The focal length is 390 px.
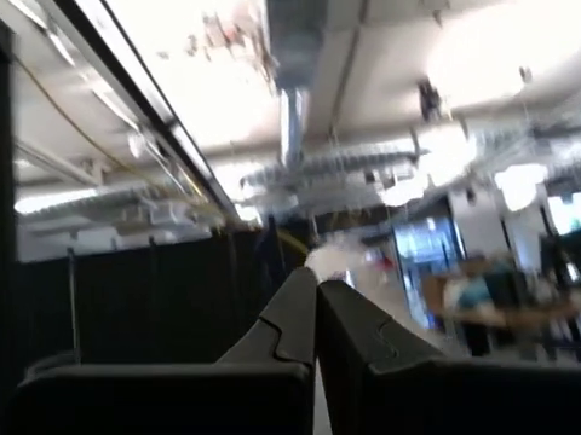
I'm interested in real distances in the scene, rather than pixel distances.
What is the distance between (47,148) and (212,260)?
8.180ft

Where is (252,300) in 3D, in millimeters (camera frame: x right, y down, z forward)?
(-227, 488, 2305)

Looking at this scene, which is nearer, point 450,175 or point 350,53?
point 350,53

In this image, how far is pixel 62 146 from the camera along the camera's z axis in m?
3.798

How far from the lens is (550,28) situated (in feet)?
10.603

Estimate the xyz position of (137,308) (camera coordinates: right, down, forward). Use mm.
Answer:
(-915, 545, 2295)

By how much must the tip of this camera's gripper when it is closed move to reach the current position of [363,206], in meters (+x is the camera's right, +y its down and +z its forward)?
(1.072, -0.189, 5.789)

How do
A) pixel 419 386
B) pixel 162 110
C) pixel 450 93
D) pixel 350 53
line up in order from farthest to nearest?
pixel 450 93 > pixel 350 53 > pixel 162 110 > pixel 419 386

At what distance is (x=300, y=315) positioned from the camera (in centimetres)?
7.6

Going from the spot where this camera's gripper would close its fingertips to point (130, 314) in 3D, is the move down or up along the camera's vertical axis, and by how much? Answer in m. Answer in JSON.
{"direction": "down", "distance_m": 0.559}

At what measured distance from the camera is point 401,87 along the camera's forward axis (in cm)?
384.3

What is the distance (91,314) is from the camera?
2.293m

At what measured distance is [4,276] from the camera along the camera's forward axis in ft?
1.605

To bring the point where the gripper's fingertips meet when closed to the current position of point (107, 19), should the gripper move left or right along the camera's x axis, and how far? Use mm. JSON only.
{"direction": "left", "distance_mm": 680}

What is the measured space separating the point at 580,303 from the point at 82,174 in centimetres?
445.4

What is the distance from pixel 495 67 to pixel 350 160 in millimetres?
1783

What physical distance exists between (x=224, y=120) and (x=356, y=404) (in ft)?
13.035

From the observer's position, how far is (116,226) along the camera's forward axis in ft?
16.955

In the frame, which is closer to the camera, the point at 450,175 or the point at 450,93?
the point at 450,93

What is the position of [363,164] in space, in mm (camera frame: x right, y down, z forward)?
(917, -664, 5016)

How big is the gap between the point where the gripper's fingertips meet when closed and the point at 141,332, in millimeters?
2373

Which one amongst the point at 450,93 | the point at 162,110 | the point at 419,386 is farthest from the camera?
the point at 450,93

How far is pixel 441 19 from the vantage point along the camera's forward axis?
9.756 feet

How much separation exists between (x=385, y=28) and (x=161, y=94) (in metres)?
1.872

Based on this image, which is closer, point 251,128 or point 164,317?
point 164,317

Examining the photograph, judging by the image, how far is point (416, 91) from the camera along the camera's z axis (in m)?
3.958

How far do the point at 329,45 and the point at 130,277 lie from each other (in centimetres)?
228.0
